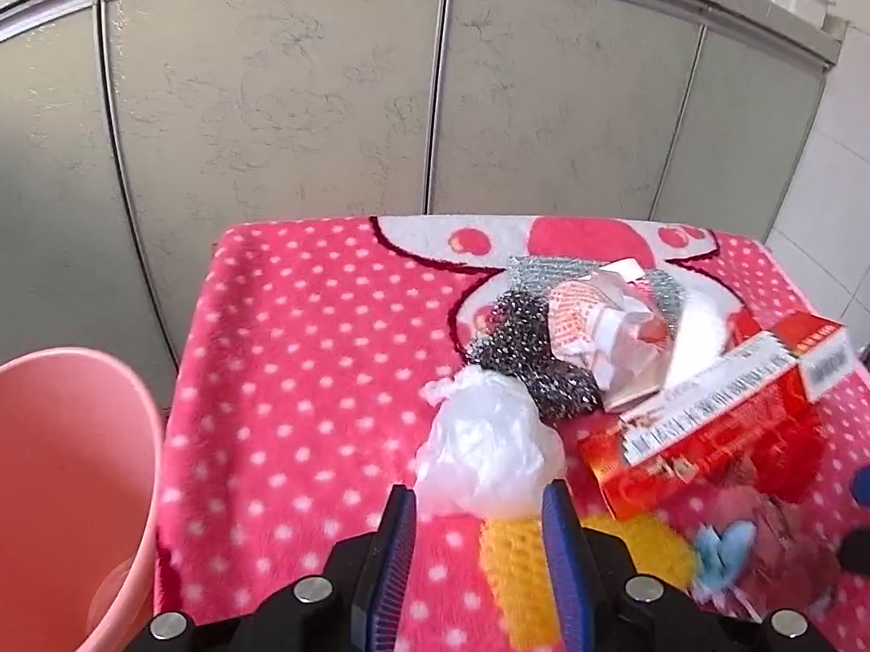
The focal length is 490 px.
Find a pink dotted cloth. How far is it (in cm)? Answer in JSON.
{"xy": [323, 325], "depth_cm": 26.9}
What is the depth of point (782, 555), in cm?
14.8
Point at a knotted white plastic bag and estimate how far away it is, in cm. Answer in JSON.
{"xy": [487, 459], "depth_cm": 16.7}
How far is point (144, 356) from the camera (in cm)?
60.4
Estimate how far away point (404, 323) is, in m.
0.281
